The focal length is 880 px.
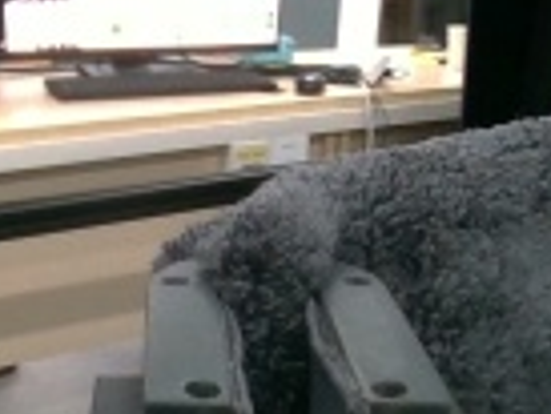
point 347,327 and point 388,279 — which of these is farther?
point 388,279

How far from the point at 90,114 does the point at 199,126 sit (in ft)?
0.613

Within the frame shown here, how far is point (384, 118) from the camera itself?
175.4 cm

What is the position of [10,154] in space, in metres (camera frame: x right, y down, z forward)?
(-0.408, -0.080, 1.312)

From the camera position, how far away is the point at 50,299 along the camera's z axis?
57.36 inches

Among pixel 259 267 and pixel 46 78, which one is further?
pixel 46 78

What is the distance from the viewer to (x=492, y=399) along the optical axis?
149 millimetres

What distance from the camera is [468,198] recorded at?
147 mm

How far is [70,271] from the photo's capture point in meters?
1.467

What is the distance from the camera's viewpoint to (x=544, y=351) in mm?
155

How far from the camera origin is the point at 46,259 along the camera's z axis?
1432mm

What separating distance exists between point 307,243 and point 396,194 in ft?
0.092

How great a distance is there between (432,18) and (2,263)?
162.2cm

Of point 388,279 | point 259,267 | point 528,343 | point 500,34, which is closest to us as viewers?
point 259,267

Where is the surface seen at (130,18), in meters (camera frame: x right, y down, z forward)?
(-0.295, -0.377, 1.767)

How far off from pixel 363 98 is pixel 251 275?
5.403ft

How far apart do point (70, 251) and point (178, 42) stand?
576 mm

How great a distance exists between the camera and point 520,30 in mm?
1504

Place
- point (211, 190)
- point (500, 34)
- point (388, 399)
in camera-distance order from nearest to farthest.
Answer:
point (388, 399) → point (211, 190) → point (500, 34)

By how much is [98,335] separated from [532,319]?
4.749 feet

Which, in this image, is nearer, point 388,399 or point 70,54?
point 388,399

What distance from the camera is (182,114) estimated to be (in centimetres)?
154.3

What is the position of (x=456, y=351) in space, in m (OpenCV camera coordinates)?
(0.029, 0.024, 0.144)
